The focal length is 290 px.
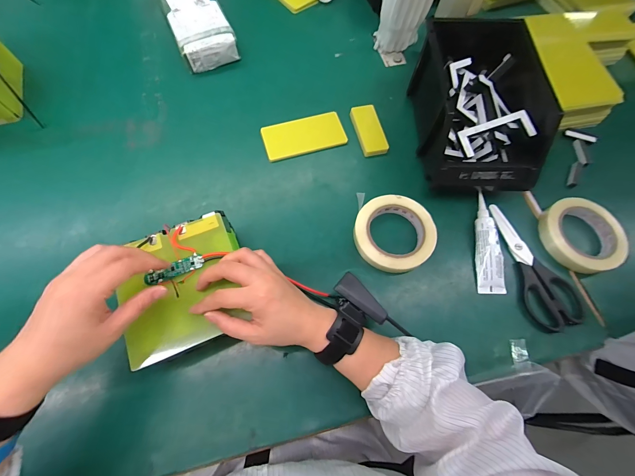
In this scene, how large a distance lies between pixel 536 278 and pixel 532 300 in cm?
3.1

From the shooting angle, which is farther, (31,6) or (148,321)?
(31,6)

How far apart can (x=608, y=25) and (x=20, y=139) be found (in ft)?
3.542

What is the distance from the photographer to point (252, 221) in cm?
44.0

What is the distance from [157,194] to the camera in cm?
46.2

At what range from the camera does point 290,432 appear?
337 mm

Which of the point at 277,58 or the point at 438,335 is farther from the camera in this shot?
the point at 277,58

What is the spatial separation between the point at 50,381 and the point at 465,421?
36.4 centimetres

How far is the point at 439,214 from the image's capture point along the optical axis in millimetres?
451

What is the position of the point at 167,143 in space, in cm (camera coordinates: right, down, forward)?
(-25.4, -16.0, 49.1)

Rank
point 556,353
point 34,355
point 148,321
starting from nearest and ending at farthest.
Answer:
point 34,355 < point 148,321 < point 556,353

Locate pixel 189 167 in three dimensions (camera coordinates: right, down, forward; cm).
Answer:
(-20.9, -11.6, 47.7)

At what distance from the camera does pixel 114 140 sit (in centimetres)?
49.3

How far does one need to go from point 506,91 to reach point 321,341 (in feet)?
1.631

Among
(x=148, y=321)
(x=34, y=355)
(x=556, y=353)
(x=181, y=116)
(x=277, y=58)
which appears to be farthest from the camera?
(x=277, y=58)

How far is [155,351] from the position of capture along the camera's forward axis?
31.0 centimetres

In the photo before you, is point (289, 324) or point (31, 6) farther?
point (31, 6)

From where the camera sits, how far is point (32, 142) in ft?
1.596

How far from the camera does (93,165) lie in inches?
18.72

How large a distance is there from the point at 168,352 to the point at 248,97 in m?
0.444

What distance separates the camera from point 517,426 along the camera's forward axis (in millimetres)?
285

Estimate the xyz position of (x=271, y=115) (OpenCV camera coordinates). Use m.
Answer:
(-0.083, -0.220, 0.522)

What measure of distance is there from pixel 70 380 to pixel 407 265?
0.449 meters
